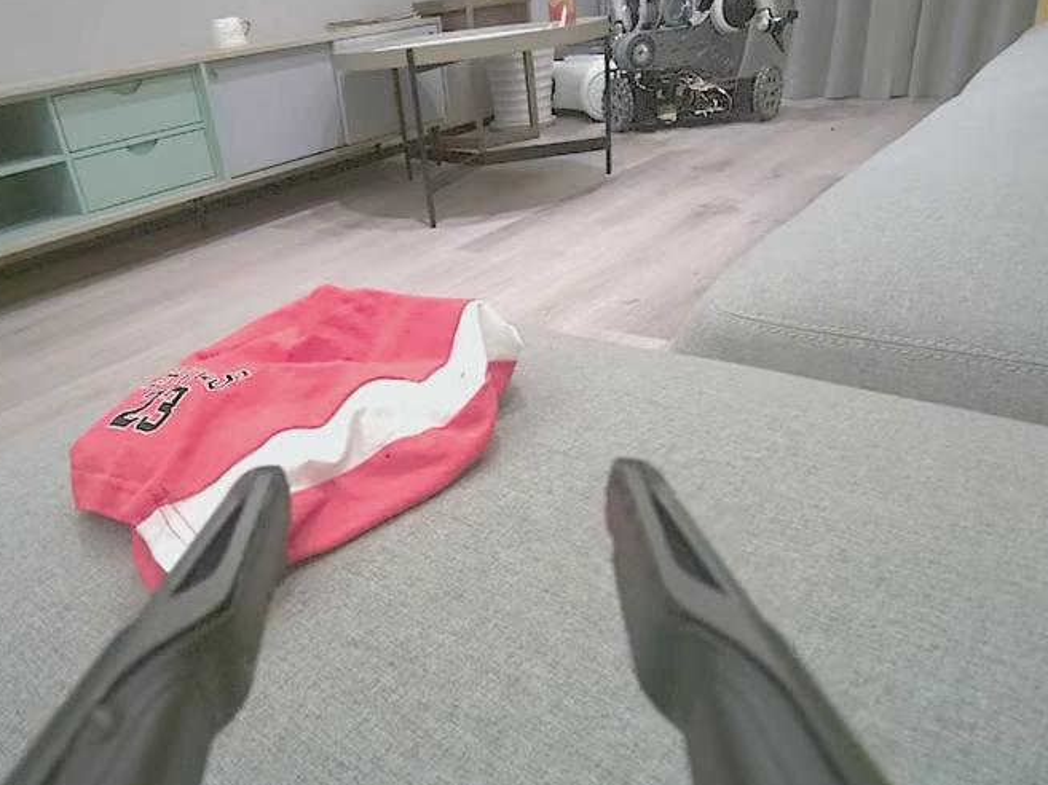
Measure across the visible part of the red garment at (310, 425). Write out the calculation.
Real size: about 19.8 cm
Edges: (126, 524), (504, 322)
Size in the image = sqrt((504 - 126)^2 + (524 - 322)^2) = 429 px
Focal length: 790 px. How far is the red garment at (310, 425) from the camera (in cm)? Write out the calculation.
Depth = focal length * real size / size in the image = 790 * 19.8 / 429 = 36.5 cm
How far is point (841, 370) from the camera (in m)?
0.529
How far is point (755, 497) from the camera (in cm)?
29.8
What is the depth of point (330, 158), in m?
2.594
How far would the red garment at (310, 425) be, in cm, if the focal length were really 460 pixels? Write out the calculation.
Depth = focal length * real size / size in the image = 460 * 19.8 / 429 = 21.2 cm
